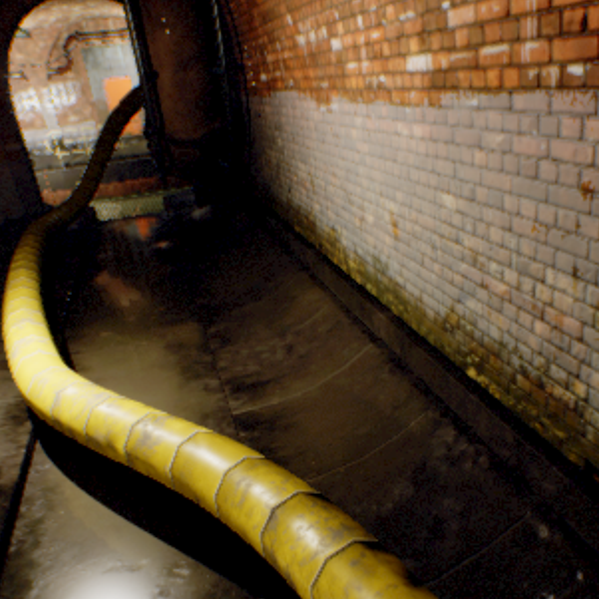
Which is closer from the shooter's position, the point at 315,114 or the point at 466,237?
the point at 466,237

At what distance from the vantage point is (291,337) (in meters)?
6.44

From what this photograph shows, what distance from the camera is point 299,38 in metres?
6.52

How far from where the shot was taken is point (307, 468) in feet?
14.0

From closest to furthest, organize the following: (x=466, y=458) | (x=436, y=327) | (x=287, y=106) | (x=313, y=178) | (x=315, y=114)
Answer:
1. (x=466, y=458)
2. (x=436, y=327)
3. (x=315, y=114)
4. (x=313, y=178)
5. (x=287, y=106)

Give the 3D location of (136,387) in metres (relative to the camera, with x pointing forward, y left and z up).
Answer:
(6.34, 1.59, -0.91)

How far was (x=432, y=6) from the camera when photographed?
145 inches

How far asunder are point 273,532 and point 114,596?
4.25 ft

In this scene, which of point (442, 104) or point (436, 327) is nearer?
point (442, 104)

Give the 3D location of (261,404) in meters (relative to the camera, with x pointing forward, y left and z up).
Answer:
(5.30, 0.31, -0.91)

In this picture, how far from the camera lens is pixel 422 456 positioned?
3865mm

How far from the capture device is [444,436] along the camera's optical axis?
388 centimetres

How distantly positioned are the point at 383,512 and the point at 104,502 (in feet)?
6.84

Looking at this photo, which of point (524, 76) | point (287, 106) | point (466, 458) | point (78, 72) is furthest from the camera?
point (78, 72)

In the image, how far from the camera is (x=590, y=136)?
2.57m

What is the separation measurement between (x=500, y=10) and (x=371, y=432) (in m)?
2.59

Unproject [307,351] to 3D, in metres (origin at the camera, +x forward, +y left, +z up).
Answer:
(5.99, -0.09, -0.52)

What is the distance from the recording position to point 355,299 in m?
6.03

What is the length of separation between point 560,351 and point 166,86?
7.78 metres

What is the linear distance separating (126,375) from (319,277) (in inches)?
93.0

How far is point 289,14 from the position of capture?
21.7ft

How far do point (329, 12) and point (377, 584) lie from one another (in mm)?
4487

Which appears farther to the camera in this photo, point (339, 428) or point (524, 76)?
point (339, 428)
